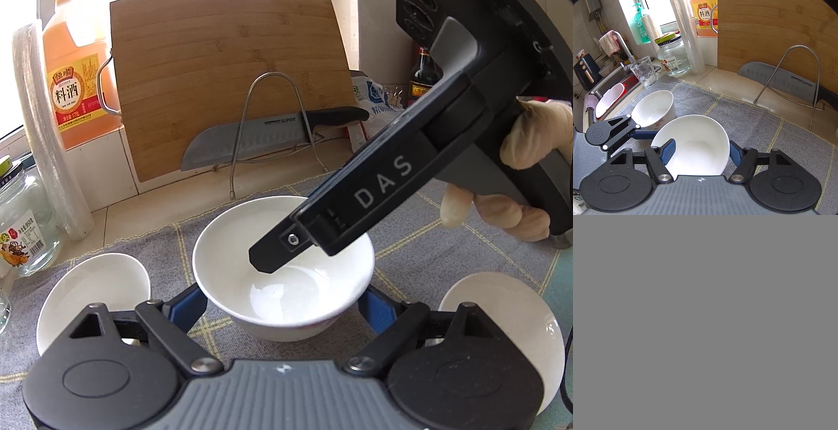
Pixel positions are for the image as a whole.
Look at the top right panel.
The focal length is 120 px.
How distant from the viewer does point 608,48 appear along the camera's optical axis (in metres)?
0.465

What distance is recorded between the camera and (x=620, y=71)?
2.698 feet

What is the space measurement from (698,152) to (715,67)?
32.5cm

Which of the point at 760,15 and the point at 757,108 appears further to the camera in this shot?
the point at 757,108

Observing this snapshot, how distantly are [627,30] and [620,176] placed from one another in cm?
93.9

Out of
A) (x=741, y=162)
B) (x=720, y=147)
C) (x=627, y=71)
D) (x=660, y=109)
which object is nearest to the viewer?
(x=741, y=162)

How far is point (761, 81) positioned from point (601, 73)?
1.158m

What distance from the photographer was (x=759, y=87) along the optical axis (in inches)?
11.57

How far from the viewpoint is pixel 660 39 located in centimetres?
32.4

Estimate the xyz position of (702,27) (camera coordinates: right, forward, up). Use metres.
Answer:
(0.006, 0.321, 0.272)

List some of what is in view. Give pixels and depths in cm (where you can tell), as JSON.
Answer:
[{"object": "sink", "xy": [611, 86]}, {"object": "shallow white dish", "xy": [699, 144], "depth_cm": 16.9}, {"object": "glass", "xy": [646, 72]}, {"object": "jar", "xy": [672, 56], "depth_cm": 35.9}, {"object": "mat", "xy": [755, 125], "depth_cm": 22.5}, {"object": "deep bowl", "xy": [656, 107], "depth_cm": 30.0}]

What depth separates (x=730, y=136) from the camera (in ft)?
0.732

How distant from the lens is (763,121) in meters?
0.227

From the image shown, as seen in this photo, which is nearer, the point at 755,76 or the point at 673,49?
the point at 755,76

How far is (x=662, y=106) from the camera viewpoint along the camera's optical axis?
0.982ft

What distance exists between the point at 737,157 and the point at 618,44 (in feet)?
2.407

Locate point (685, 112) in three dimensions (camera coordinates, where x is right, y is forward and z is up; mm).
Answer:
(-36, 290, 3)

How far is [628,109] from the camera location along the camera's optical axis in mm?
362
